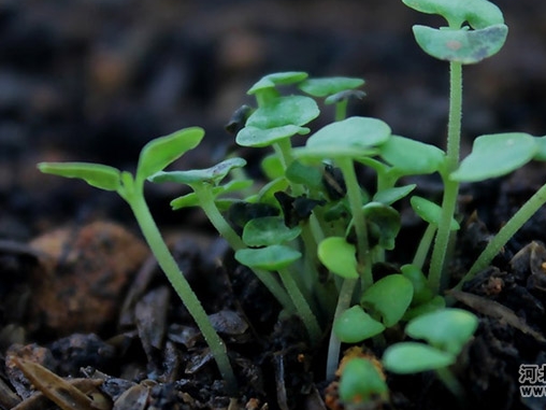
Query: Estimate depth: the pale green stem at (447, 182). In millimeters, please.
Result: Looks like 86 millimeters.
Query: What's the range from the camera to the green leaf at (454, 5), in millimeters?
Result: Estimated at 91 millimeters.
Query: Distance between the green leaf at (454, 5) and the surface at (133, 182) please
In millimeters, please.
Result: Close to 28 millimeters.
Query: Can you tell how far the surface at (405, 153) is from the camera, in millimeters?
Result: I'd estimate 84 millimeters.
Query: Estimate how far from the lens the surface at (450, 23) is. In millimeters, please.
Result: 91 millimeters from the camera.
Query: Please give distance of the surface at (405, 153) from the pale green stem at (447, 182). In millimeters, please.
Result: I get 5 millimeters.
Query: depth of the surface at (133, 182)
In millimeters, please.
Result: Estimated at 88 millimeters.
